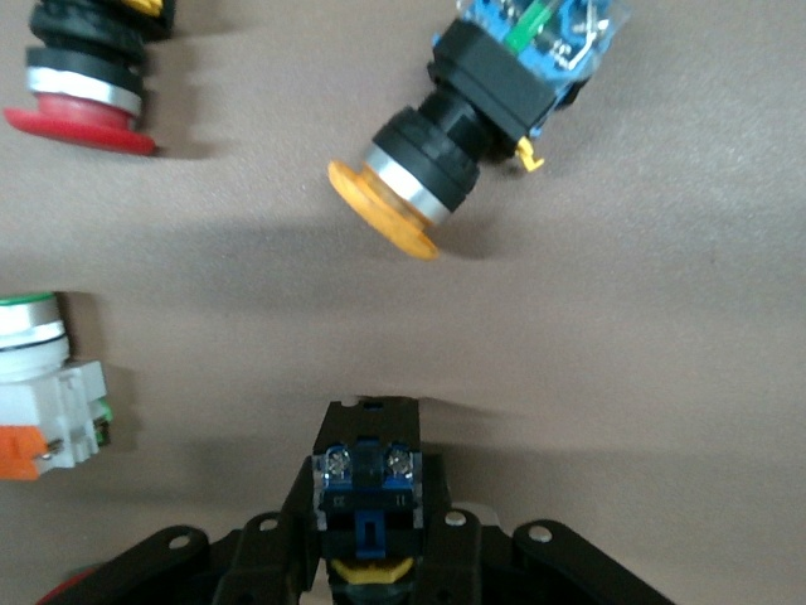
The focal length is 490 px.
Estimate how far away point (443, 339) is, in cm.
15.7
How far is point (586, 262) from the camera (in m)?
0.144
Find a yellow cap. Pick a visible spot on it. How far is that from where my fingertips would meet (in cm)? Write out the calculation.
Where the fingertips would meet: at (373, 482), depth ~ 16.4 cm
Yellow cap: at (365, 192), depth ~ 12.3 cm
Ahead = object depth - fingertip depth = 12.3 - 16.4 = -4.1 cm
Right of the fingertips ~ 0.1 cm
Down from the fingertips ~ -8.8 cm
Distance = sqrt(ahead**2 + right**2 + down**2) = sqrt((-4.1)**2 + 0.1**2 + (-8.8)**2) = 9.7 cm
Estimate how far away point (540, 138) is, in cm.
14.1
